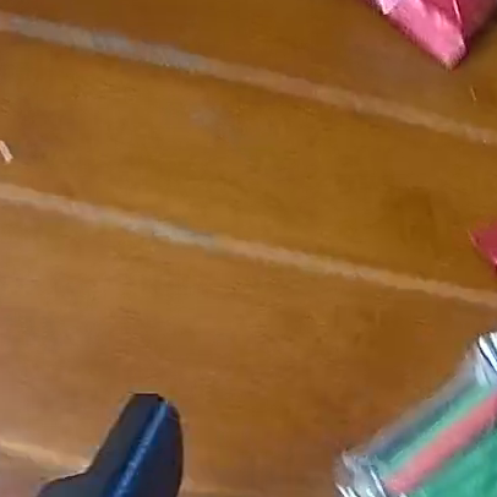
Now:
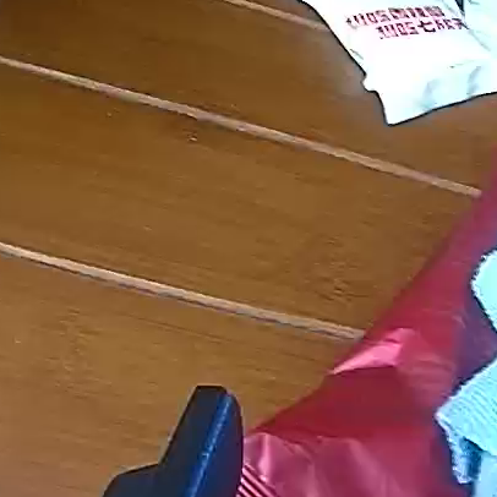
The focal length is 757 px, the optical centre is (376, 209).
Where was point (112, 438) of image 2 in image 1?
out of view
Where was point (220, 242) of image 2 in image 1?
out of view
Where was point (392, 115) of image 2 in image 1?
out of view
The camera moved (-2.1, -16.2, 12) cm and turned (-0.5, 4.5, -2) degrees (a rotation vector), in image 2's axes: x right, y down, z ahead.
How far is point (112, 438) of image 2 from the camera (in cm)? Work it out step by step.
Match in image 1: out of view, so can't triangulate
Depth ≈ 14.7 cm
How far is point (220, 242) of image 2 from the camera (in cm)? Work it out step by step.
Match in image 1: out of view, so can't triangulate
Depth ≈ 19.2 cm
